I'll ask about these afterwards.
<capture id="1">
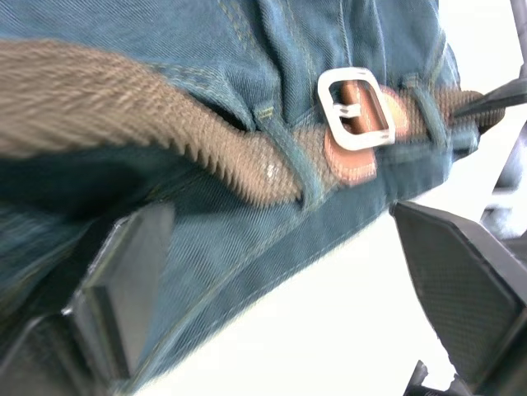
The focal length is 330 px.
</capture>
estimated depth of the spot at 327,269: 6.7 in
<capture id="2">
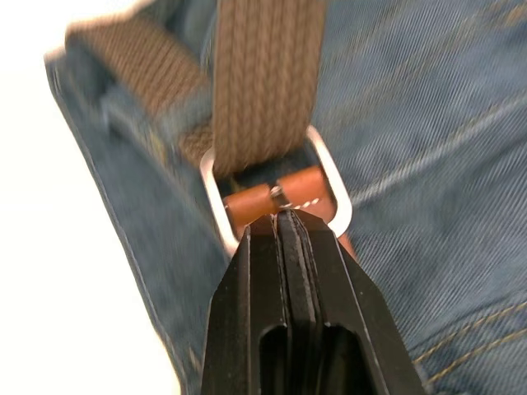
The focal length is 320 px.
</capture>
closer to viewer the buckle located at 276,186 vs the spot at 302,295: The spot at 302,295
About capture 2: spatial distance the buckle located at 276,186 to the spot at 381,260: 1.6 in
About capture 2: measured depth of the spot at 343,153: 4.8 in
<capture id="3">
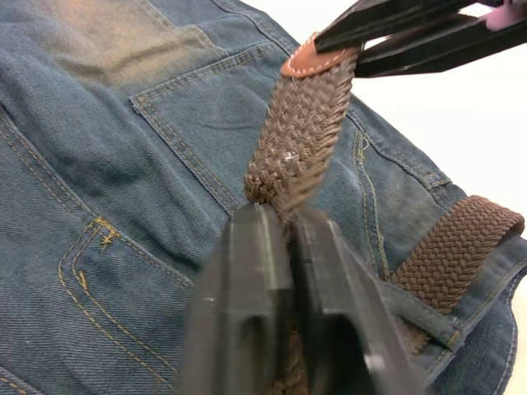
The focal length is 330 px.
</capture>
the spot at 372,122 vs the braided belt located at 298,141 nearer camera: The braided belt located at 298,141
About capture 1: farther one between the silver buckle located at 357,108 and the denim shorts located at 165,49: The silver buckle
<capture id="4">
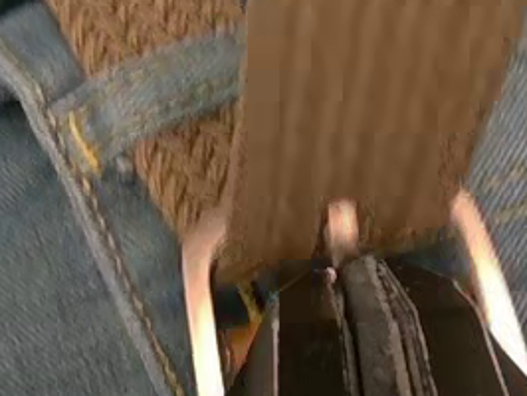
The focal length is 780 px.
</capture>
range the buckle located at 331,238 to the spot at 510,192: 1.7 in
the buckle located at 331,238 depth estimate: 3.3 in
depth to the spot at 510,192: 4.6 in
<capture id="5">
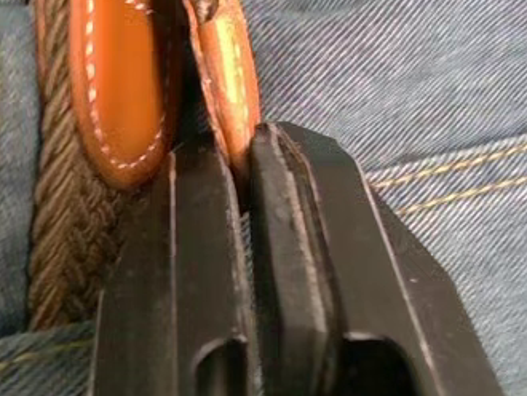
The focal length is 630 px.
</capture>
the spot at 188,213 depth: 2.9 in
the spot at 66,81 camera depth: 3.2 in
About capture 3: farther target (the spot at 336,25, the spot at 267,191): The spot at 336,25
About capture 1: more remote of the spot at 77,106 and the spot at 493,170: The spot at 493,170
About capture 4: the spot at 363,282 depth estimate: 3.0 in
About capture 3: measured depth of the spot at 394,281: 7.2 in
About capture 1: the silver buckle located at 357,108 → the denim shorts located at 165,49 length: 3.6 in
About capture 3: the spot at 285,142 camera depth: 4.0 in
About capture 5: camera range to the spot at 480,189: 4.7 in
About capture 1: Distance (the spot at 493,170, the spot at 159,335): 15.1 in
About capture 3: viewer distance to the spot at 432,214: 9.1 in
